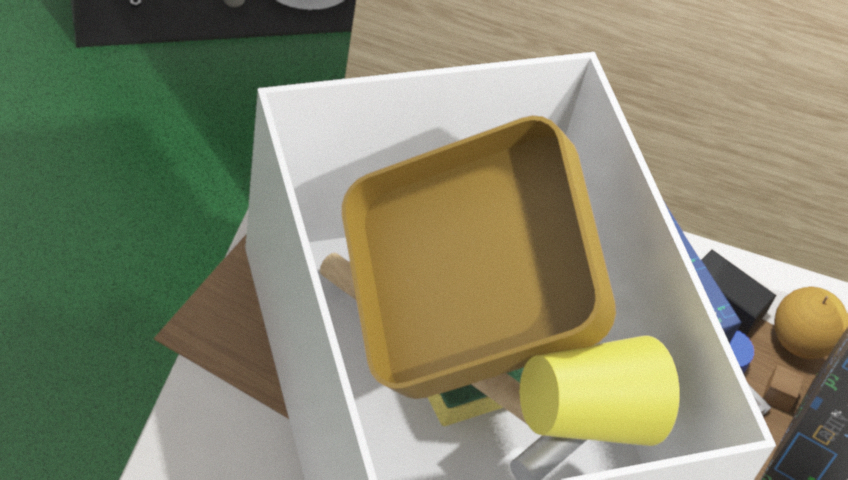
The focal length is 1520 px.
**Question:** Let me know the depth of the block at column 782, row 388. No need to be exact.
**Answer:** That's 1.4 metres.

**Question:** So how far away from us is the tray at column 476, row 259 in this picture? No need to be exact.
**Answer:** It's about 1.3 metres away.

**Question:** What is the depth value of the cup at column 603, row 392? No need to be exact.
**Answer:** About 1.2 metres.

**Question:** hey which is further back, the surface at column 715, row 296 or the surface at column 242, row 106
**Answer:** It's the surface at column 242, row 106.

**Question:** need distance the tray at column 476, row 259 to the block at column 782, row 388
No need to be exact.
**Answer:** Roughly 0.3 metres.

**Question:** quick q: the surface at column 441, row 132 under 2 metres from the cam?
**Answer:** Yes.

